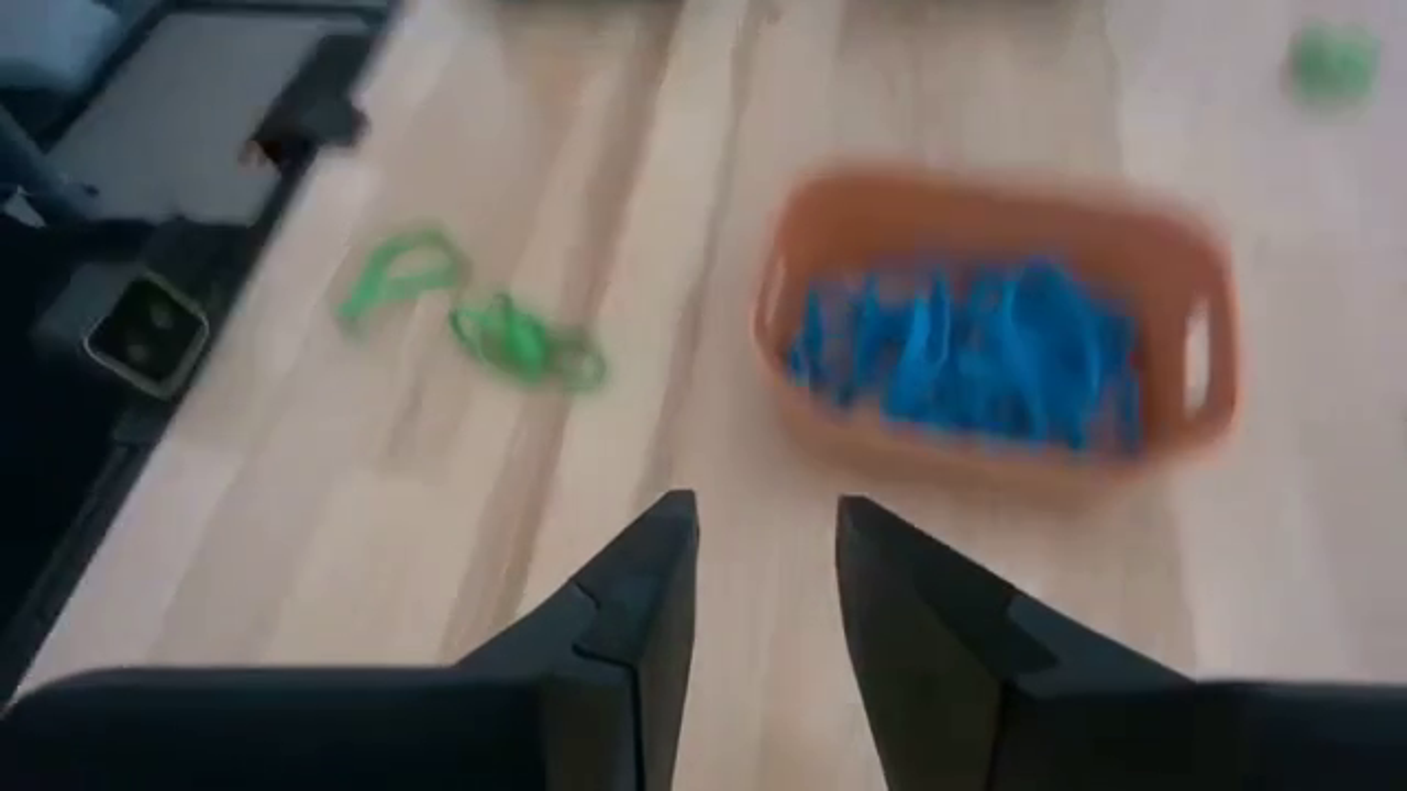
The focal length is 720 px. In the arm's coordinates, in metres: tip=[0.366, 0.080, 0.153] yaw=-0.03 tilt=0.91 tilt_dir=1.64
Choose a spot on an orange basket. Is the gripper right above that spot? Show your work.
Orange basket: at (867, 216)
Going straight down, the gripper lands at: (797, 691)
Error right in the image ≈ 0.040 m
Error up in the image ≈ 0.172 m
Image right, in the arm's axes = (cos(yaw), sin(yaw)) = (cos(-0.03), sin(-0.03)) = (1.000, -0.030)
Image up, in the arm's axes = (-sin(yaw), cos(yaw)) = (0.030, 1.000)
Move = error right * image right + error up * image up = 0.040 * (1.000, -0.030) + 0.172 * (0.030, 1.000) = (0.045, 0.171) m
Target = tip + move = (0.366, 0.080) + (0.045, 0.171) = (0.411, 0.251) m
Distance to move = sqrt(0.045^2 + 0.171^2) = 0.177 m
Lined up (within 0.02 m)? 0.177 >= 0.02, so no
